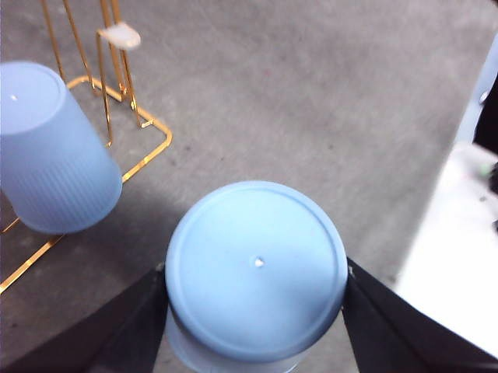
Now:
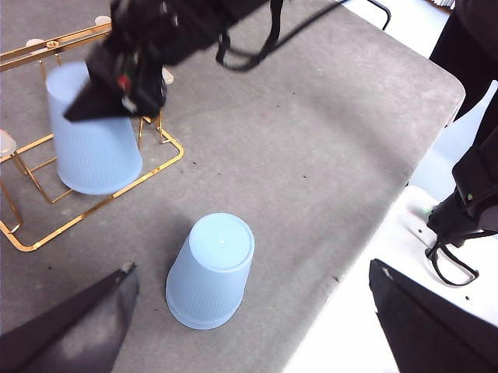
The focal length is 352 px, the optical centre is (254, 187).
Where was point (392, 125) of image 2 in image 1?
[426, 66]
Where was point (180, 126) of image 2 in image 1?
[161, 100]
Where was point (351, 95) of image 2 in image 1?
[370, 32]
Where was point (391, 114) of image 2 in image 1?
[422, 52]
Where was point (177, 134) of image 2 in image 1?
[160, 112]
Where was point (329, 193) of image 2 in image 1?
[364, 166]
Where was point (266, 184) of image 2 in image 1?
[284, 164]
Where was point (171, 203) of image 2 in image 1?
[166, 208]
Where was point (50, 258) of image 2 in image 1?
[13, 312]
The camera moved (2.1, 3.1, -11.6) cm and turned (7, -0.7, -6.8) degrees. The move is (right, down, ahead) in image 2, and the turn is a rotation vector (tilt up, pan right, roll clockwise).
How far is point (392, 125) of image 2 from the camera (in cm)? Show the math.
In image 1: (426, 66)
Lens distortion: small
With the camera's turn undone = (426, 66) rotated by (-7, 0.7, 6.8) degrees = (436, 132)
Shift in x = 436 − 392 = 44 px
Pixels from centre = 436 − 254 = 182 px
Depth = (focal length × move right − pixels from centre × move ahead) / shift = (352 × 2.1 − 182 × (-11.6)) / 44 = (739.2 − (-2111.2)) / 44 = 2850.4 / 44 = 64.8 cm
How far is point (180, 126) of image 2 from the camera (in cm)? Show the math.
In image 1: (161, 100)
Lens distortion: small
With the camera's turn undone = (161, 100) rotated by (-7, 0.7, 6.8) degrees = (176, 135)
Shift in y = 135 − 126 = 9 px, too small to triangulate
Depth by eye ≈ 53.3 cm
